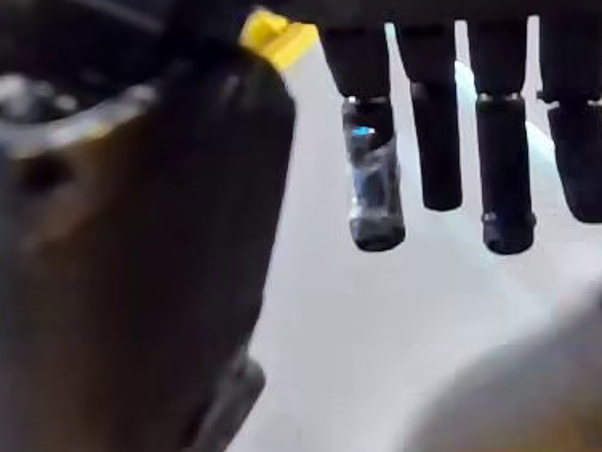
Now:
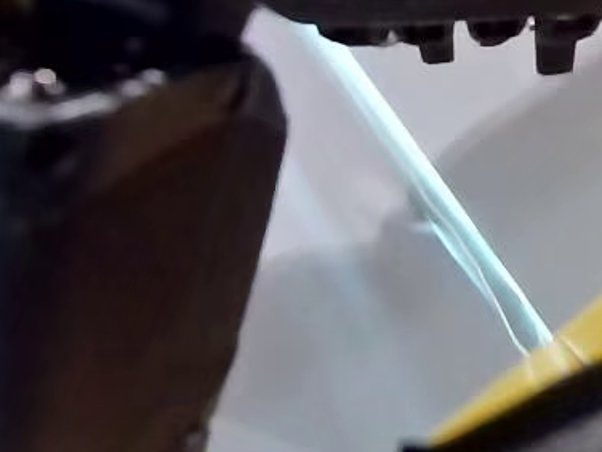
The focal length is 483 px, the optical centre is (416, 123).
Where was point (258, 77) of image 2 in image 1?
on the gripper
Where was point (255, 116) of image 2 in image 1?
on the gripper
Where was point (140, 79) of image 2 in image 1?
on the gripper
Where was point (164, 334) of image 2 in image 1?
on the gripper
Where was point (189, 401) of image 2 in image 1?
on the gripper
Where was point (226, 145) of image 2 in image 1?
on the gripper
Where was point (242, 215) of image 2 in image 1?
on the gripper
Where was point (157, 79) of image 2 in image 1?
on the gripper
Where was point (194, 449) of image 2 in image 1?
on the gripper
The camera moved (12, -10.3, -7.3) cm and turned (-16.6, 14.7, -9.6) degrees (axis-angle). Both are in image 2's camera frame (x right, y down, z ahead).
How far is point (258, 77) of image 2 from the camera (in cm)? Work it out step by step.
Match in image 1: it moves with the camera, so can't triangulate
Depth ≈ 6.9 cm
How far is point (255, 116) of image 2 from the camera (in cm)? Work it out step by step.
Match in image 1: it moves with the camera, so can't triangulate
Depth ≈ 6.9 cm
